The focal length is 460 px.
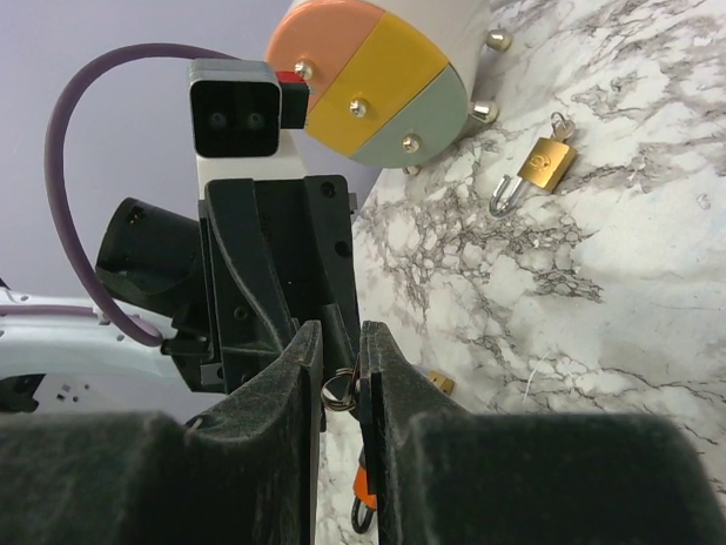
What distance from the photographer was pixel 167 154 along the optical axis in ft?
2.419

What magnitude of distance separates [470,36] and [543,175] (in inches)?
8.94

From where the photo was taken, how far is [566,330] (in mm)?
319

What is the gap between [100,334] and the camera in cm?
33.9

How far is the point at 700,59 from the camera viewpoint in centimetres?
31.8

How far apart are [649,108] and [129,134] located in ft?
2.277

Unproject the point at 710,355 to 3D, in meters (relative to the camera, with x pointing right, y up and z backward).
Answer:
(0.179, -0.043, -0.234)

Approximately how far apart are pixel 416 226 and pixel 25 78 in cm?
59.6

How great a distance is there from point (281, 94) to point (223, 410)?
181 mm

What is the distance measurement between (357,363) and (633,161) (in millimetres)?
282

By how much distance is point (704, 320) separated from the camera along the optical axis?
0.798 ft

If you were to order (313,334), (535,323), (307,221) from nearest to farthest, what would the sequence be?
(313,334)
(307,221)
(535,323)

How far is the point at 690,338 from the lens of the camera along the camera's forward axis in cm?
24.6

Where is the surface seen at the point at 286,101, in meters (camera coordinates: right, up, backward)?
(-0.038, 0.084, -0.227)

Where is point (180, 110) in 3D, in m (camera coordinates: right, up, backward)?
(-0.287, 0.254, -0.724)

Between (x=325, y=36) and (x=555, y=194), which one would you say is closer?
(x=555, y=194)

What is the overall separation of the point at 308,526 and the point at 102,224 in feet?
2.541

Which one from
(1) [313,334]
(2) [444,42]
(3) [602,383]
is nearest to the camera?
(1) [313,334]

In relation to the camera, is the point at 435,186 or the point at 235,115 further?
the point at 435,186

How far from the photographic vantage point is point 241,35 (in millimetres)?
716

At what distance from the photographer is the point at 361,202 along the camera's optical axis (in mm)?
845

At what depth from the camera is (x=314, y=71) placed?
51.5cm

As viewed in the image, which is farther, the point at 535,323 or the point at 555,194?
the point at 555,194
